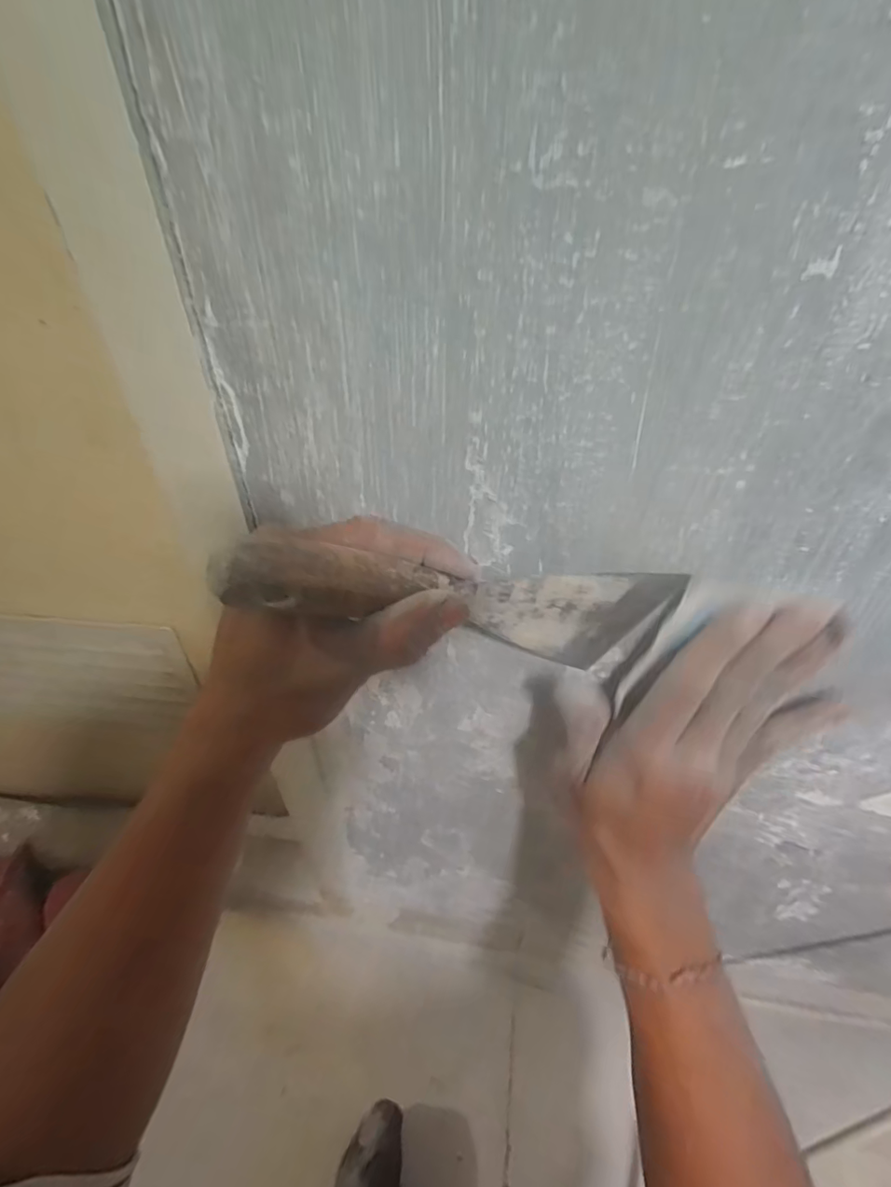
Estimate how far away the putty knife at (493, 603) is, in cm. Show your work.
Edge pixels: (212, 573), (642, 623)
Physical size across the view ≈ 16.2 cm
Size in pixels = √((642 − 212)² + (623 − 573)²) = 433 px
Focal length ≈ 540 px
Depth = focal length × physical size ÷ size in pixels = 540 × 16.2 ÷ 433 = 20.2 cm
